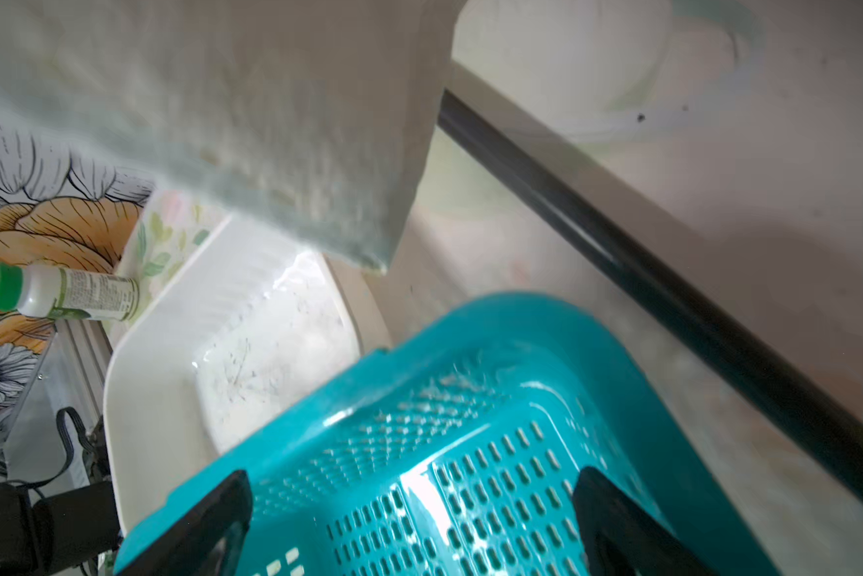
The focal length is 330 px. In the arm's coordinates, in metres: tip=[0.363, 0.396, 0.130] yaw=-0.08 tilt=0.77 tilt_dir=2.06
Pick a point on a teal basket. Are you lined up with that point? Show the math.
Teal basket: at (415, 472)
Going straight down, the gripper lands at: (503, 416)
Error right in the picture ≈ -0.058 m
Error up in the picture ≈ -0.038 m
Picture right, in the arm's axes = (cos(yaw), sin(yaw)) = (cos(-0.08), sin(-0.08)) = (0.997, -0.080)
Picture up, in the arm's axes = (-sin(yaw), cos(yaw)) = (0.080, 0.997)
Move = error right × picture right + error up × picture up = -0.058 × (0.997, -0.080) + (-0.038) × (0.080, 0.997) = (-0.061, -0.033) m
New position = tip + move = (0.363, 0.396) + (-0.061, -0.033) = (0.302, 0.363) m
Distance to move = √((-0.061)² + (-0.033)²) = 0.069 m
Lined up (within 0.02 m)? 0.069 ≥ 0.02, so no
